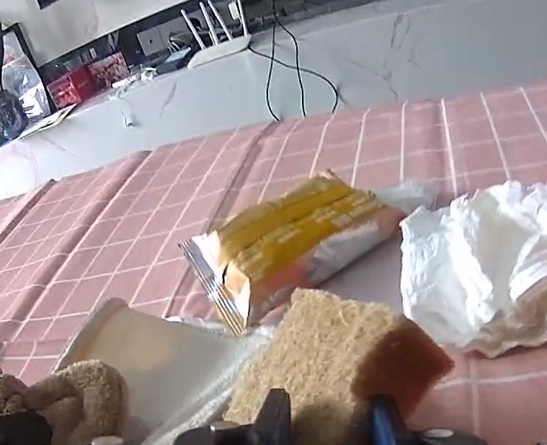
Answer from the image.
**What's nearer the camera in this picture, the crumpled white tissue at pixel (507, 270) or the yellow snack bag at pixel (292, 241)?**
the crumpled white tissue

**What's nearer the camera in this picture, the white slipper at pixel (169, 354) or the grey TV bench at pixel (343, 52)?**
the white slipper

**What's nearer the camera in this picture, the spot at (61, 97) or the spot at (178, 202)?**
the spot at (178, 202)

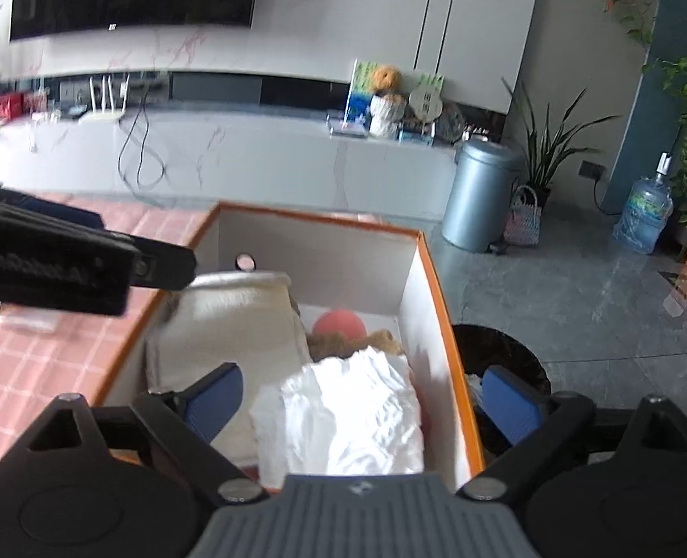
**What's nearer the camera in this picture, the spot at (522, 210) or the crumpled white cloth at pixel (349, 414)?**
the crumpled white cloth at pixel (349, 414)

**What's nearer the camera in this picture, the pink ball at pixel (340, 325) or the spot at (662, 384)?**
the pink ball at pixel (340, 325)

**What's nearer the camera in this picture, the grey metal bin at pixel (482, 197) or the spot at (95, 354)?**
the spot at (95, 354)

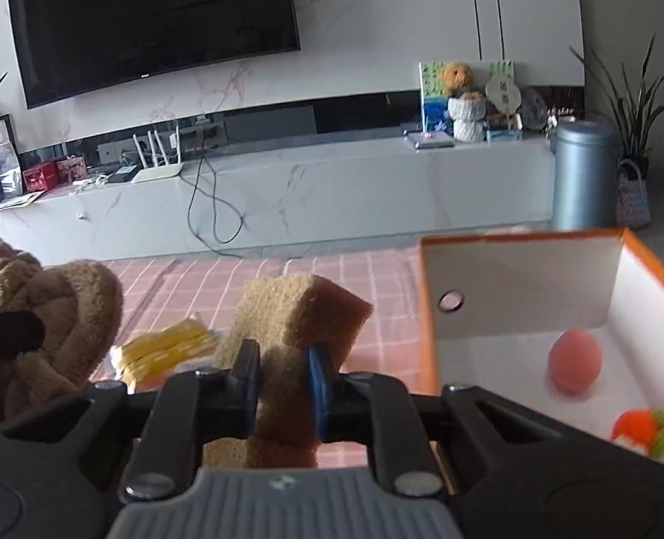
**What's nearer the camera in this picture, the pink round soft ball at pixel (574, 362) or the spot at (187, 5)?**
the pink round soft ball at pixel (574, 362)

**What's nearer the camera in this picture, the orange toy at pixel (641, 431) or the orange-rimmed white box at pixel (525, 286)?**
the orange toy

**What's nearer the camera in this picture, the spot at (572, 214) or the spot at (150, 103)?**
the spot at (572, 214)

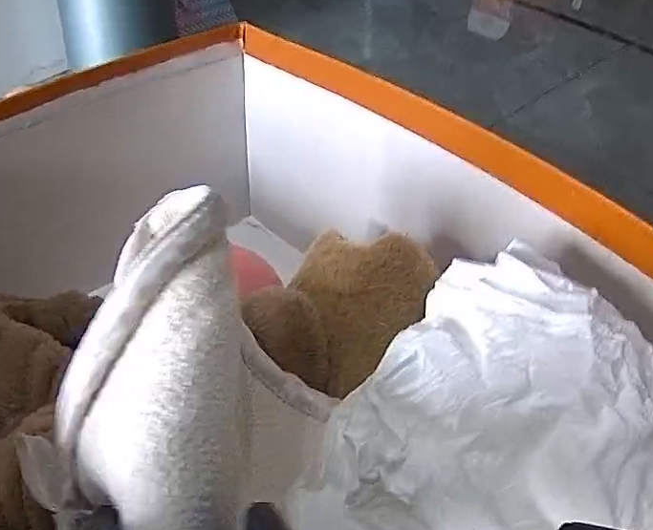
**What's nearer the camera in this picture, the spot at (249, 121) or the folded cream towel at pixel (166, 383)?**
the folded cream towel at pixel (166, 383)

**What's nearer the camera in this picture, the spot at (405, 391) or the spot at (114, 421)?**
the spot at (114, 421)

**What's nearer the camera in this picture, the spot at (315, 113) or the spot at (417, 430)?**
the spot at (417, 430)

